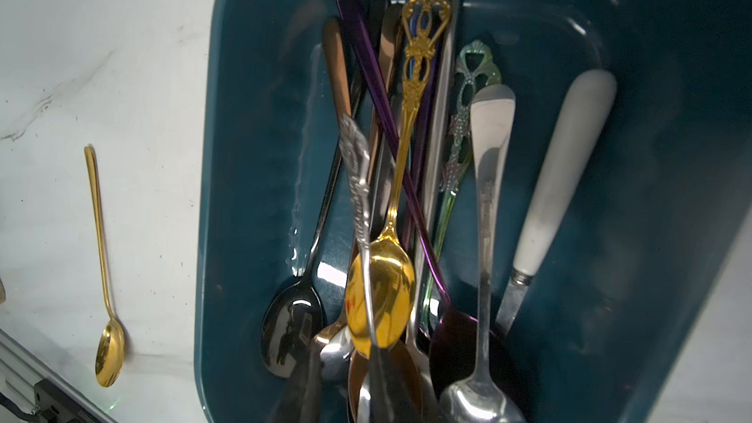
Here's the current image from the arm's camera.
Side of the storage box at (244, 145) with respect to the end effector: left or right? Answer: Left.
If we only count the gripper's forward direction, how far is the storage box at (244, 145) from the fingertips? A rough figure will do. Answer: 0.07 metres.
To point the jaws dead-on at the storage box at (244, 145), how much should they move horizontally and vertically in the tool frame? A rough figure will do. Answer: Left 0.05 metres; up 0.04 metres.
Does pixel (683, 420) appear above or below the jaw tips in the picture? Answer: Below.
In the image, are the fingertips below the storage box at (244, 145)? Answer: Yes.
